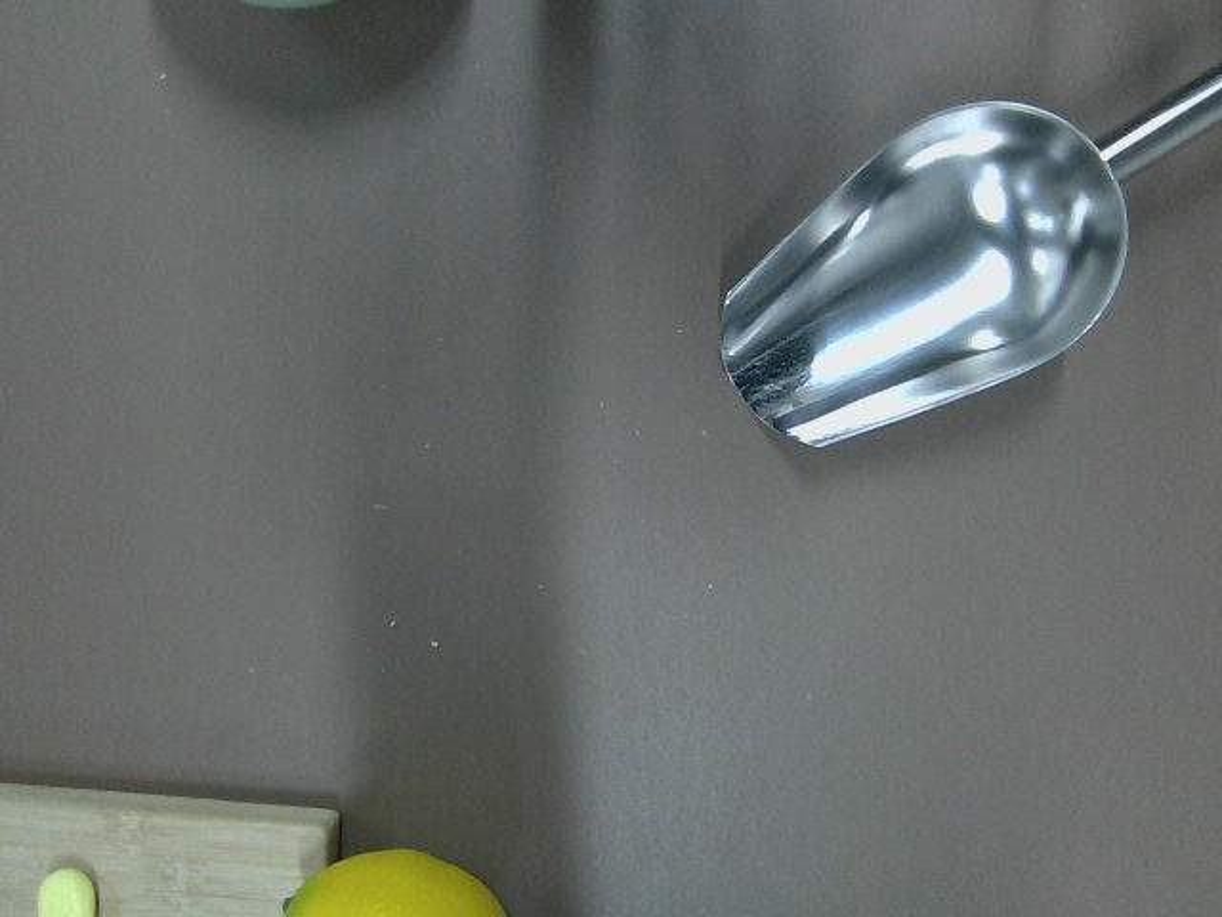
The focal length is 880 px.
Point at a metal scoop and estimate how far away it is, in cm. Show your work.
Position in the image: (965, 256)
Opposite edges: (930, 117), (1036, 364)
Apparent size = √((1036 - 930)² + (364 - 117)²) = 269 px
True size ≈ 9.9 cm
Depth = focal length · true size / apparent size = 880 · 9.9 / 269 = 32.4 cm
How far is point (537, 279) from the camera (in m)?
0.366
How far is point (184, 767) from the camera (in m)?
0.382
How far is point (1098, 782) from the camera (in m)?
0.366
